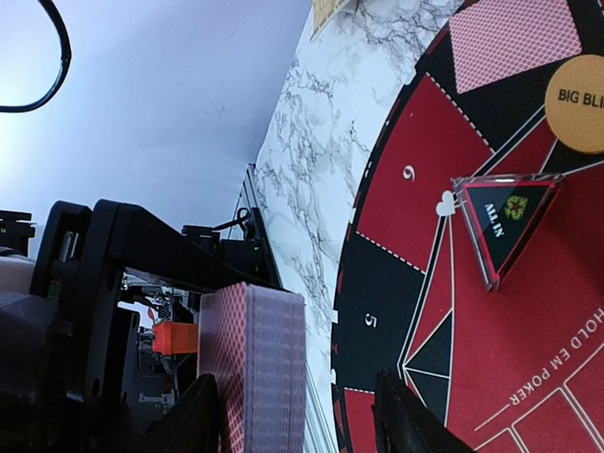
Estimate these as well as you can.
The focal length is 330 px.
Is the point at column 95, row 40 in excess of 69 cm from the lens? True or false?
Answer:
False
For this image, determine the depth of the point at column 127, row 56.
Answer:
Approx. 43.3 cm
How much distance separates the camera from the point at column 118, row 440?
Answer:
Approx. 8.9 cm
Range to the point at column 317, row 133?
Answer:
Approx. 36.9 cm
